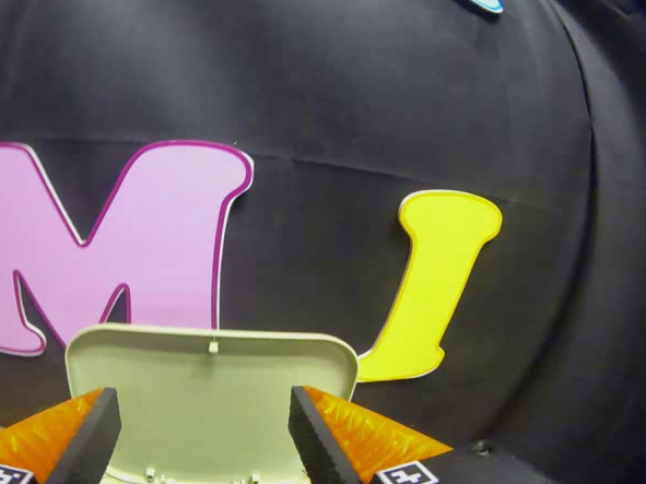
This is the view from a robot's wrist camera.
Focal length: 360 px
From the look of it, the point at (x=325, y=373) is 0.209 m from the camera.
From the viewpoint of this photo, the point at (x=6, y=242) is 0.263 m away.
As the crow flies, the point at (x=62, y=109) to the point at (x=253, y=292) is 0.297 m.
